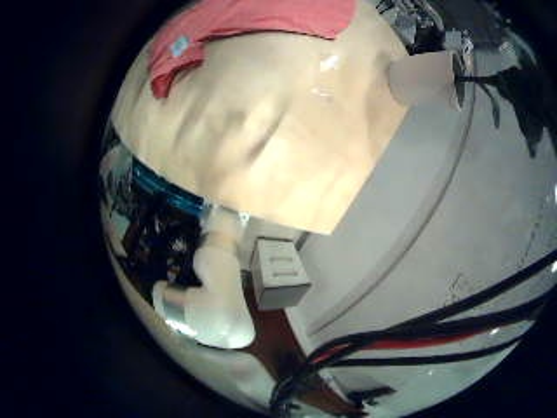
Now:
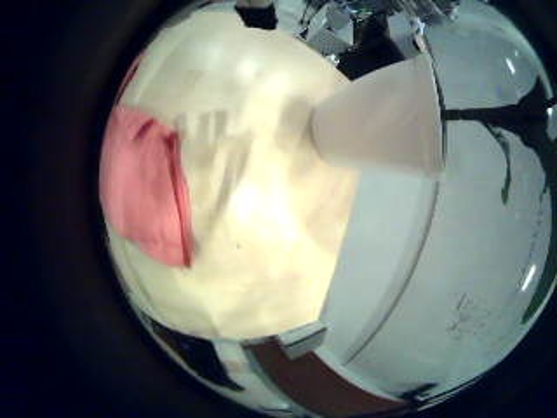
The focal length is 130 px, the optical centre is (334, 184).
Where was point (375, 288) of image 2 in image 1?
[377, 247]
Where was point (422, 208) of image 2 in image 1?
[439, 180]
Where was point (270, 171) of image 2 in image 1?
[364, 74]
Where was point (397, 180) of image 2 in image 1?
[424, 154]
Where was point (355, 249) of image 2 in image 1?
[370, 207]
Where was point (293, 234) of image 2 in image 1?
[360, 118]
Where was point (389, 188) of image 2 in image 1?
[415, 159]
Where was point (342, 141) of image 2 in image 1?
[408, 73]
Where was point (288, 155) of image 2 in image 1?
[374, 73]
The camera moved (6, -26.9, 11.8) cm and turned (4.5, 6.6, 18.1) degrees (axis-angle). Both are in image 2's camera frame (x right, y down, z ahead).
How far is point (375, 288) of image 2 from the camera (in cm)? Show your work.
In image 1: (377, 247)
Lens distortion: too large to triangulate
Depth ≈ 64.5 cm
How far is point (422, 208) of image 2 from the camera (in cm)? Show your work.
In image 1: (439, 180)
Lens distortion: too large to triangulate
Depth ≈ 57.9 cm
